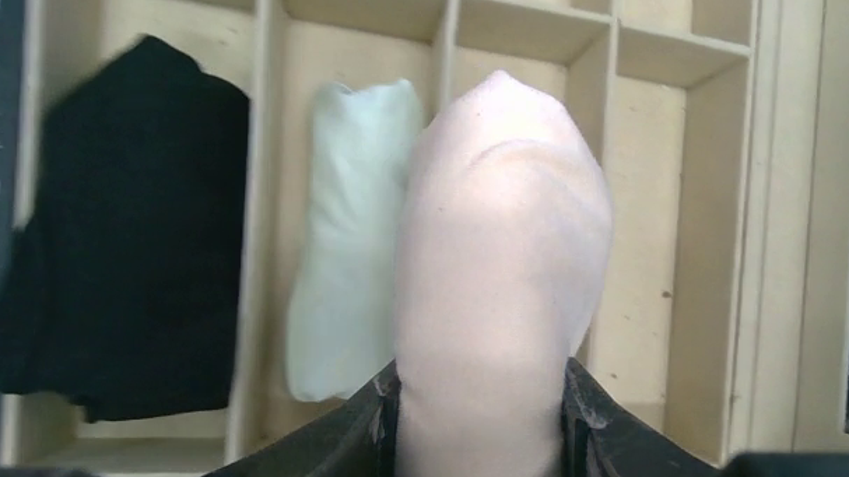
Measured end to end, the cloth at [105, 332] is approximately 10.2 centimeters.
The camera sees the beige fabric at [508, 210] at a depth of 11.3 centimeters.
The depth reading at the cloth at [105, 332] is 15.9 centimeters.
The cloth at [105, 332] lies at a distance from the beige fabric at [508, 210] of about 11.9 centimeters.
